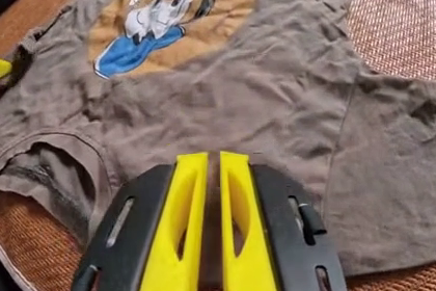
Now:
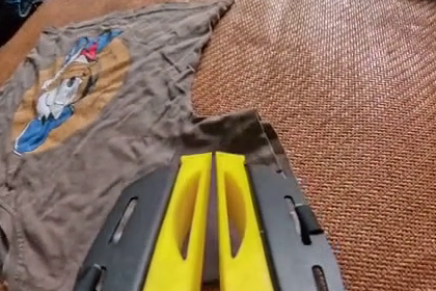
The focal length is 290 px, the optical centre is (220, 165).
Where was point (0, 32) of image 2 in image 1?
out of view
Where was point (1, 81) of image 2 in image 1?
out of view
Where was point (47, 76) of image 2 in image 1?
out of view
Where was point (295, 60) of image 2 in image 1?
out of view
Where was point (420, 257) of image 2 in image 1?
out of view
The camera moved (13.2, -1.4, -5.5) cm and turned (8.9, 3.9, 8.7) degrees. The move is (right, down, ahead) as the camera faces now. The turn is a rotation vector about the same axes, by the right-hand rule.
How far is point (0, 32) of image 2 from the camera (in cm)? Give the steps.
In image 1: out of view, so can't triangulate
Estimated depth ≈ 72.2 cm
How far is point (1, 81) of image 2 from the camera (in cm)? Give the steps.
In image 1: out of view, so can't triangulate
Estimated depth ≈ 56.2 cm
